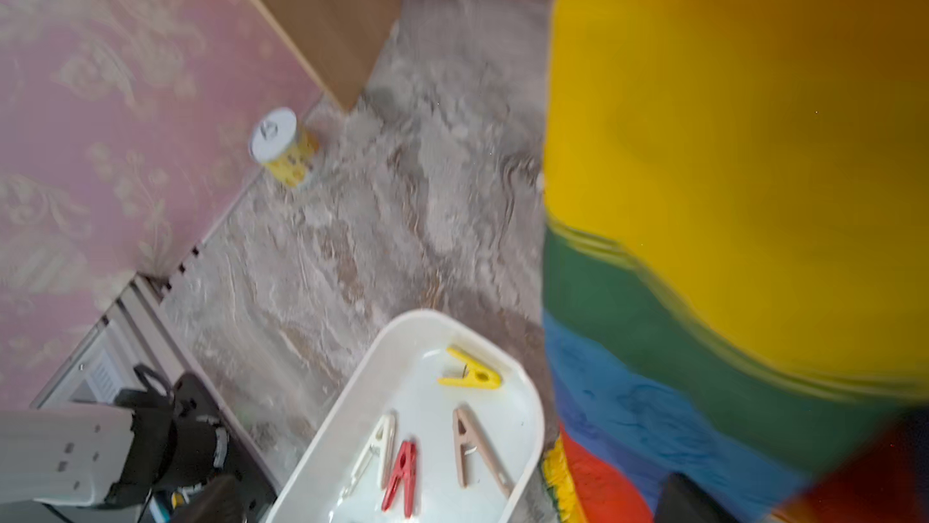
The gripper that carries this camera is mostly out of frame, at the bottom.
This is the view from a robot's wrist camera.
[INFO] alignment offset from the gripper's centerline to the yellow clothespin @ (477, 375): right by 30 millimeters; down by 183 millimeters
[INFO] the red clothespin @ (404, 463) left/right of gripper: left
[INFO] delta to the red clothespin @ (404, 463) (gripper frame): left by 36 millimeters; down by 247 millimeters; forward by 210 millimeters
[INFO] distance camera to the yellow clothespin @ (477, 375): 397 millimeters
